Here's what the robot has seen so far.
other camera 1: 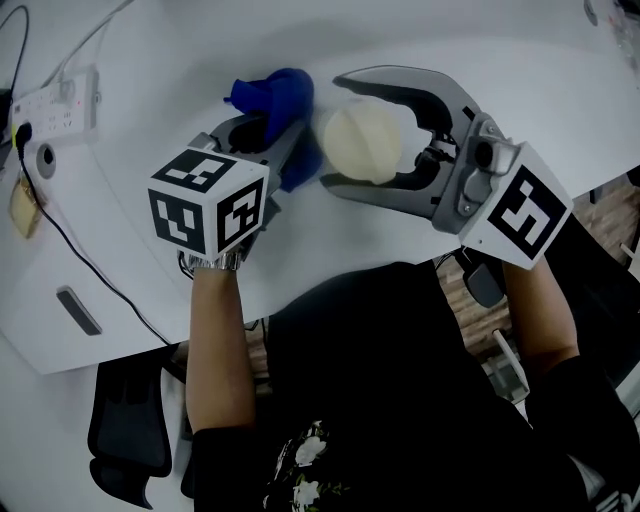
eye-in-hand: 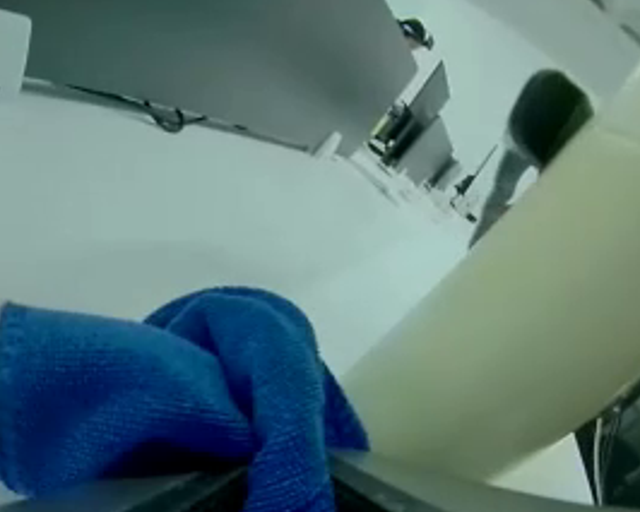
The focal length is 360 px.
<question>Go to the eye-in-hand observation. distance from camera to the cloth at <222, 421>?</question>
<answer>Approximately 76 millimeters.</answer>
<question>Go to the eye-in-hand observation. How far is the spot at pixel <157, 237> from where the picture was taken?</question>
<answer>201 millimeters.</answer>
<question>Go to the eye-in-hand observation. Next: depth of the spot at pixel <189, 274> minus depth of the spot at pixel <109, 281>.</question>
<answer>It's 43 millimeters farther away.</answer>
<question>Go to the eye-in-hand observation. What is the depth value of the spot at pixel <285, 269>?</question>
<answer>The camera is 271 millimeters from the spot at pixel <285, 269>.</answer>
